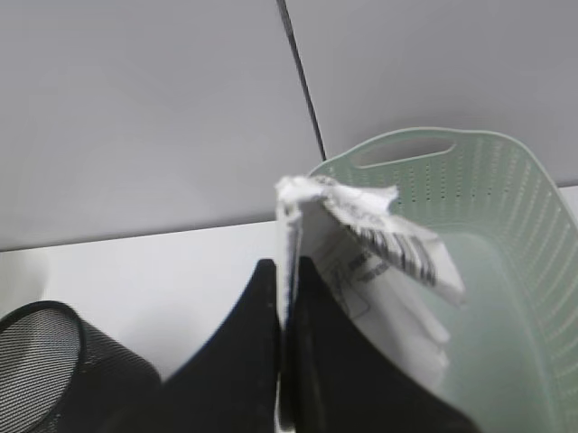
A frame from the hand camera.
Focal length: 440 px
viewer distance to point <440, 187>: 313 mm.
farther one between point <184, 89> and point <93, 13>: Point <184, 89>.
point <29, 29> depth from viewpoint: 256 mm.
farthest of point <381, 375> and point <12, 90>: Point <12, 90>.
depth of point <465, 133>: 282 mm.
